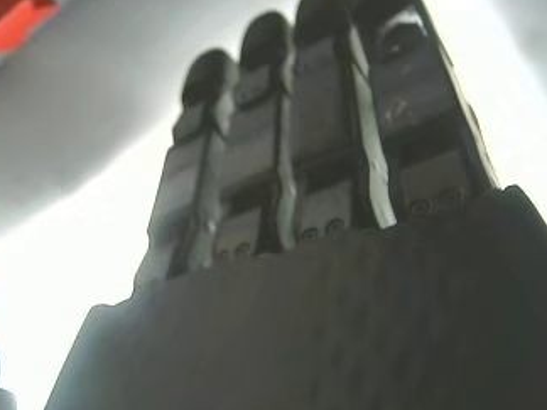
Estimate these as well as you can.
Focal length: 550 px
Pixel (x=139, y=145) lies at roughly 37.0 cm from the camera.
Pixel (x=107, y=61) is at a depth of 35.1 cm.
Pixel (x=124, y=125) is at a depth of 36.5 cm.
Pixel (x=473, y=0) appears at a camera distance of 33.1 cm.
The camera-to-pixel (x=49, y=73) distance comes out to 35.9 cm.
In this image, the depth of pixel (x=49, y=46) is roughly 35.3 cm.
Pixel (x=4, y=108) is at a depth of 37.2 cm.
